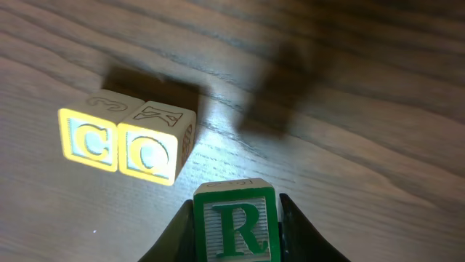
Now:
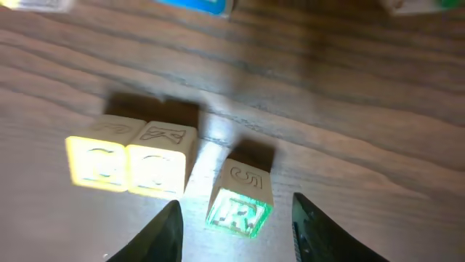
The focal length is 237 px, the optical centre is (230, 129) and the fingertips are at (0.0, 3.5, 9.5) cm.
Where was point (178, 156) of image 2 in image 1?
[170, 139]
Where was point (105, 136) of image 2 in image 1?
[98, 112]
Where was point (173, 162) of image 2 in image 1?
[165, 145]
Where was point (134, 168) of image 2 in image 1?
[125, 148]
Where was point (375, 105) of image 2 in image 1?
[384, 99]
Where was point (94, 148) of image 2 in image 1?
[85, 124]
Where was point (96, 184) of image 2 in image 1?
[87, 161]
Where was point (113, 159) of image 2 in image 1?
[104, 136]
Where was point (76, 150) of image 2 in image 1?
[67, 123]
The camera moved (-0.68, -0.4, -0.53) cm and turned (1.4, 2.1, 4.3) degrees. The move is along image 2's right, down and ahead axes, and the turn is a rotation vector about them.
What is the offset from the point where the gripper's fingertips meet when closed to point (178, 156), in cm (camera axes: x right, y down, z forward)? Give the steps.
In image 1: (170, 139)
Lens distortion: small
Corrected for the turn = (170, 139) rotated by (-1.4, -2.1, -4.3) degrees = (162, 150)
Parallax in x = 162 - 178 = -16 px
Pixels from centre = 162 - 230 = -68 px
Depth = (focal length * move right - pixels from centre * move ahead) / parallax = (237 * (-0.68) - (-68) * (-0.53)) / (-16) = (-161.16 - 36.04) / (-16) = -197.2 / (-16) = 12.3 cm
Right of the camera = (x - centre x) * depth / focal length = (178 - 230) * 12.3 / 237 = -2.7 cm
Down from the camera = (y - centre y) * depth / focal length = (156 - 129) * 12.3 / 237 = 1.4 cm
Offset = (right, down, depth) - fingertips = (-2.7, 1.4, 12.3) - (0.0, 3.5, 9.5) = (-2.7, -2.1, 2.8) cm
Between the fingers? no
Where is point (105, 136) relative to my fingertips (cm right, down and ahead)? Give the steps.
In image 1: (98, 112)
Lens distortion: small
Corrected for the turn = (98, 112) rotated by (-1.4, -2.1, -4.3) degrees = (86, 128)
Parallax in x = 86 - 105 = -19 px
Pixels from centre = 86 - 230 = -144 px
Depth = (focal length * move right - pixels from centre * move ahead) / parallax = (237 * (-0.68) - (-144) * (-0.53)) / (-19) = (-161.16 - 76.32) / (-19) = -237.48 / (-19) = 12.5 cm
Right of the camera = (x - centre x) * depth / focal length = (105 - 230) * 12.5 / 237 = -6.6 cm
Down from the camera = (y - centre y) * depth / focal length = (136 - 129) * 12.5 / 237 = 0.4 cm
Offset = (right, down, depth) - fingertips = (-6.6, 0.4, 12.5) - (0.0, 3.5, 9.5) = (-6.6, -3.1, 3.0) cm
Between the fingers? no
